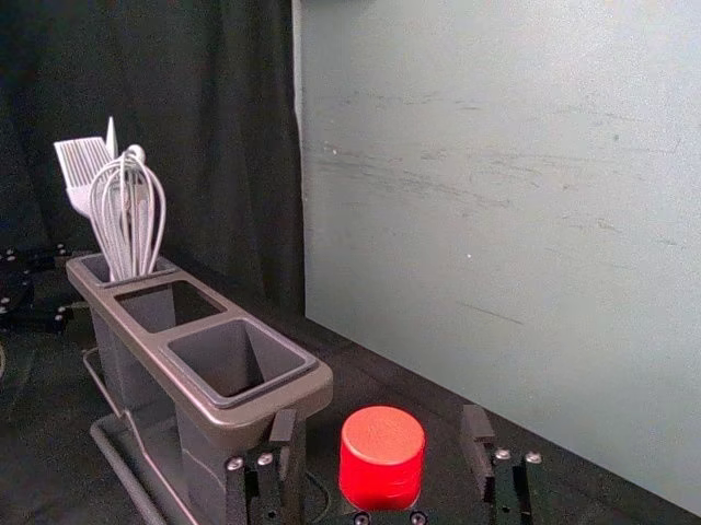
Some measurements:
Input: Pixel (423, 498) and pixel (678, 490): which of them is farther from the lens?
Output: pixel (678, 490)
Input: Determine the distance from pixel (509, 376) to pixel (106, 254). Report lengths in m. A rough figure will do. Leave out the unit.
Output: 0.67
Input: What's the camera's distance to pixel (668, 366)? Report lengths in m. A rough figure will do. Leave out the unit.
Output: 0.57
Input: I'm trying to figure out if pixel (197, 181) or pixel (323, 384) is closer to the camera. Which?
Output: pixel (323, 384)
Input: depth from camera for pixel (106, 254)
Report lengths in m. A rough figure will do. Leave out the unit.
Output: 0.28
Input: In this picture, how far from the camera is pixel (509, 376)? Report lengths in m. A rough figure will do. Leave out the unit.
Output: 0.74
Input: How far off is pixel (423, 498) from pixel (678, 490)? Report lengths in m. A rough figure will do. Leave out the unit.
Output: 0.52
